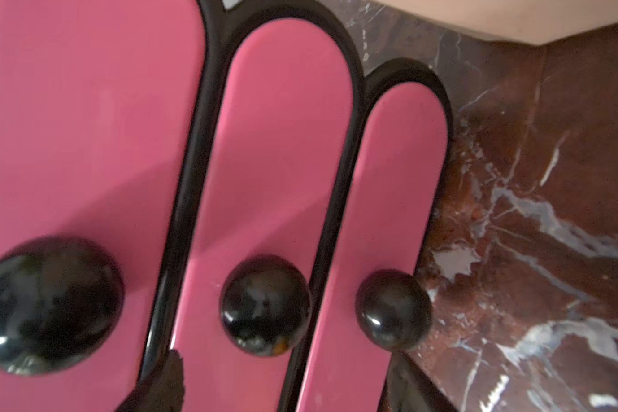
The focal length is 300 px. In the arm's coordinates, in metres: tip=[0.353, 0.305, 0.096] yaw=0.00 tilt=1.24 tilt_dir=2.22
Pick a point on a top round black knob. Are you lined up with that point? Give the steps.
Top round black knob: pixel (45, 305)
Going straight down, the gripper lands at: (284, 363)
Offset right in the image ≈ 0.005 m, ignoring height (the point only appears left of the landing spot because of the viewpoint)
Offset up in the image ≈ 0.013 m
Image right, in the arm's axes = (cos(yaw), sin(yaw)) = (cos(0.00), sin(0.00)) = (1.000, 0.000)
Image up, in the arm's axes = (-sin(yaw), cos(yaw)) = (0.000, 1.000)
Move = offset right * image right + offset up * image up = 0.005 * (1.000, 0.000) + 0.013 * (0.000, 1.000) = (0.005, 0.013) m
Goal = tip + move = (0.353, 0.305) + (0.005, 0.013) = (0.358, 0.318) m
Distance to move = sqrt(0.005^2 + 0.013^2) = 0.014 m
Lined up (within 0.02 m)? 0.014 < 0.02, so yes
